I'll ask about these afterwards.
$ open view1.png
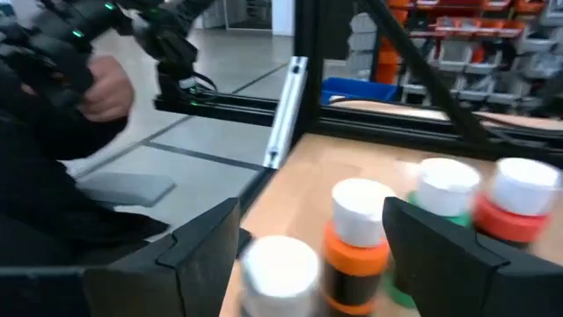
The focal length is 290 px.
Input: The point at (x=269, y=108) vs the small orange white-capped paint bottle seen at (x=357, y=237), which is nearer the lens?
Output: Between the point at (x=269, y=108) and the small orange white-capped paint bottle seen at (x=357, y=237), the one more in the foreground is the small orange white-capped paint bottle seen at (x=357, y=237).
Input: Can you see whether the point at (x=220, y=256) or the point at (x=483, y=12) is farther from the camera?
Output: Depth comparison of the point at (x=220, y=256) and the point at (x=483, y=12): the farther is the point at (x=483, y=12).
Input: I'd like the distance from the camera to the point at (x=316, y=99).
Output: The z-distance from the camera to the point at (x=316, y=99) is 0.40m.
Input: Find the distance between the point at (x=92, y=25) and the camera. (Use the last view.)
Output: The point at (x=92, y=25) appears at a camera distance of 0.29m.
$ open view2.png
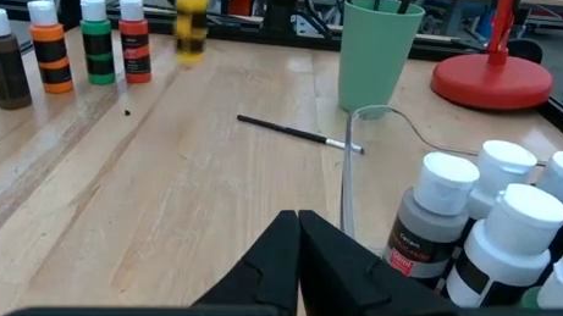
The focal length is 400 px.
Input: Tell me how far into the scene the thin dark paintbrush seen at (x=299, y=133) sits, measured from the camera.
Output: The thin dark paintbrush seen at (x=299, y=133) sits 0.43m from the camera.
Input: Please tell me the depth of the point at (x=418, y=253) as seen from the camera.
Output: The distance between the lens and the point at (x=418, y=253) is 0.21m.
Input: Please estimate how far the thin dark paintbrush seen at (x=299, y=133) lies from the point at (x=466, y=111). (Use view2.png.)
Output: The straight-line distance between the thin dark paintbrush seen at (x=299, y=133) and the point at (x=466, y=111) is 0.25m.
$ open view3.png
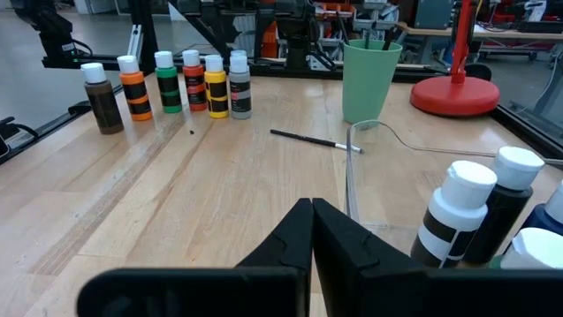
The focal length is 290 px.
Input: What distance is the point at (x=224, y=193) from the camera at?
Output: Relative to the camera, the point at (x=224, y=193) sits at a depth of 0.33m.
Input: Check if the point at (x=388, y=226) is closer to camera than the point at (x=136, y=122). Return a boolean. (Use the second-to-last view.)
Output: true
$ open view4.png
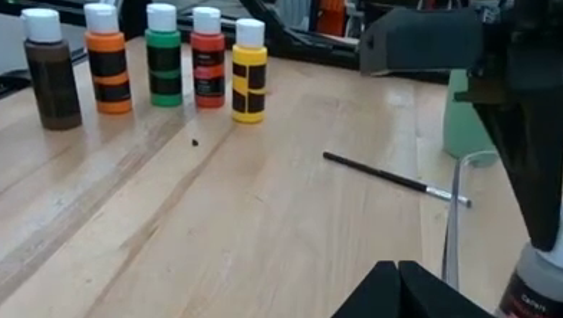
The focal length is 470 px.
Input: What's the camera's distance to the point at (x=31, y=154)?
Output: Relative to the camera, the point at (x=31, y=154) sits at a depth of 0.42m.
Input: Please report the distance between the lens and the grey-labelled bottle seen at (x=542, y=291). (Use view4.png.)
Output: The grey-labelled bottle seen at (x=542, y=291) lies at roughly 0.19m from the camera.
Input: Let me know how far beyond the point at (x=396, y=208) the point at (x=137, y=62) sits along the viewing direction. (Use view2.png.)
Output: From the viewpoint, the point at (x=137, y=62) is farther than the point at (x=396, y=208) by approximately 0.14m.
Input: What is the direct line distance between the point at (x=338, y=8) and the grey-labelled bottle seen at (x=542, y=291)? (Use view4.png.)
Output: The real-world distance between the point at (x=338, y=8) and the grey-labelled bottle seen at (x=542, y=291) is approximately 2.49m.
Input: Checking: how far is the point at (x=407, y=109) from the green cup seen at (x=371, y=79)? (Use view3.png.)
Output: The point at (x=407, y=109) and the green cup seen at (x=371, y=79) sit about 0.16m from each other.
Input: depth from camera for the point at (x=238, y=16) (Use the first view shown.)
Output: The camera is separated from the point at (x=238, y=16) by 4.83m.
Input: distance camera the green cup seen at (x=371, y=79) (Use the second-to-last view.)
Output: Seen from the camera, the green cup seen at (x=371, y=79) lies at a depth of 0.43m.
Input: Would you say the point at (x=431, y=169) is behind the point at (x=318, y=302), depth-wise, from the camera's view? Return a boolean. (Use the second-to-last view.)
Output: true
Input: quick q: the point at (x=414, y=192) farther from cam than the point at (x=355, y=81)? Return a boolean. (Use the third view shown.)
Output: false
